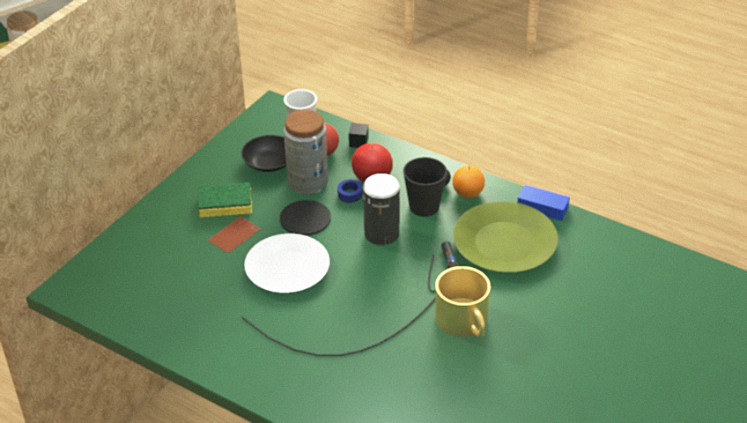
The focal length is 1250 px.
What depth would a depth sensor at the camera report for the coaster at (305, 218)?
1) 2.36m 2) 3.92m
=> 1)
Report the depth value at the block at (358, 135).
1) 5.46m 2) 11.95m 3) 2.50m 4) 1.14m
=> 3)
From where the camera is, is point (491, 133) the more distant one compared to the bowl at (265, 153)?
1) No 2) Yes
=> 2)
